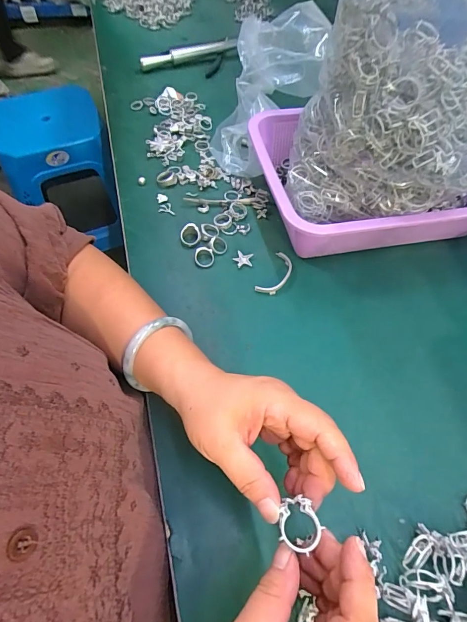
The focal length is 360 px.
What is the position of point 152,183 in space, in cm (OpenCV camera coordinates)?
(-11.2, -17.5, 49.4)

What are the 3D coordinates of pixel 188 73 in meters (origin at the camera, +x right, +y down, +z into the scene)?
(-0.081, -0.430, 0.653)

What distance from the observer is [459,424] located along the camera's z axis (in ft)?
1.143

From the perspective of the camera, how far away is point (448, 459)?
0.329 metres

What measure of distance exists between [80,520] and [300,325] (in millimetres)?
274

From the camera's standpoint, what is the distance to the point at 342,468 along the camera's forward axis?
20.8 cm

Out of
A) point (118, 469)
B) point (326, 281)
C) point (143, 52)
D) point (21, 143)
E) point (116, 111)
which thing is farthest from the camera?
point (21, 143)

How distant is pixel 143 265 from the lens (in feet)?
1.393

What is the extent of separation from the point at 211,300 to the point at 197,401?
0.178m

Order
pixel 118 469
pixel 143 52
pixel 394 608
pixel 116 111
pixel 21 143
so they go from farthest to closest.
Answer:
pixel 21 143 > pixel 143 52 > pixel 116 111 > pixel 394 608 > pixel 118 469

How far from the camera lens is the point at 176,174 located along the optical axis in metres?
0.502

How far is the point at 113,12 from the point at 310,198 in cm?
69.1

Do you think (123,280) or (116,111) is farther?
(116,111)

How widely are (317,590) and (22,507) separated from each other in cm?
17.7

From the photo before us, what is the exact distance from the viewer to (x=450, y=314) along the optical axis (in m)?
0.413

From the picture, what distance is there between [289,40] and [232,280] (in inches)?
17.96

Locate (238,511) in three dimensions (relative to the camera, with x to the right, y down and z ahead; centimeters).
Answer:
(0.4, 16.6, 29.7)

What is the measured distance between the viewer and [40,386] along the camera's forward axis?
0.201m

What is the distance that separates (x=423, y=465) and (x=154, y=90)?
2.183 ft

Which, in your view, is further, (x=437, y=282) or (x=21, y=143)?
(x=21, y=143)

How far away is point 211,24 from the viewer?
76.8 cm

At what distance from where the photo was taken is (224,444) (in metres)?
0.229
